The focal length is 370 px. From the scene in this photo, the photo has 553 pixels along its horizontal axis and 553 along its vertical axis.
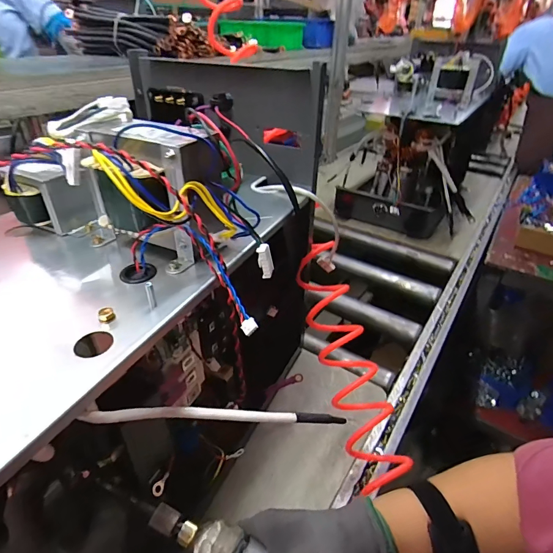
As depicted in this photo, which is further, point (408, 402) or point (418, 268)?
point (418, 268)

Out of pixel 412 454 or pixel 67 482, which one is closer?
pixel 67 482

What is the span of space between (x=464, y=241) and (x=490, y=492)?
2.550ft

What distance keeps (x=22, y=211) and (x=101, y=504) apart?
0.894 feet

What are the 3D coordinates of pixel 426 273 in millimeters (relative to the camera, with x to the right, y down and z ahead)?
(384, -7, 942)

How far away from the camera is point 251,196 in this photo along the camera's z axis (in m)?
0.46

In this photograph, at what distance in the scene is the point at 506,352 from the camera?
1.15 metres

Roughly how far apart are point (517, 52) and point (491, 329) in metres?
1.11

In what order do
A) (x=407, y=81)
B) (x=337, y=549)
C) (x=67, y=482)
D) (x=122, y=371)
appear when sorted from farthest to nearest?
1. (x=407, y=81)
2. (x=67, y=482)
3. (x=337, y=549)
4. (x=122, y=371)

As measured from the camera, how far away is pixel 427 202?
1.06 metres

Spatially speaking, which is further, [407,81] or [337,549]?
[407,81]

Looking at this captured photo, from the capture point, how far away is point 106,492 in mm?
312

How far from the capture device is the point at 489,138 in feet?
5.55

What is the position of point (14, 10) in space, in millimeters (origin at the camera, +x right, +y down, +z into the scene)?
(-908, -925, 1274)

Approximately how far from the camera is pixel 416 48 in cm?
116.3

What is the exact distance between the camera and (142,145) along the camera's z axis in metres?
0.31

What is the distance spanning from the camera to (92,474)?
31.5cm

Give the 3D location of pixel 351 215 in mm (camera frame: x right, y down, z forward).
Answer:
(214, -173, 1046)

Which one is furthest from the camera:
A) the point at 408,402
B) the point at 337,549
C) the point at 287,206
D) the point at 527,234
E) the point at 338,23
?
the point at 338,23

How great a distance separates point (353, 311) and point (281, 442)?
1.146 ft

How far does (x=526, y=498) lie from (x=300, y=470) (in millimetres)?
264

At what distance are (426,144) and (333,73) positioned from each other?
517 millimetres

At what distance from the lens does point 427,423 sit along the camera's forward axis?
1134 millimetres
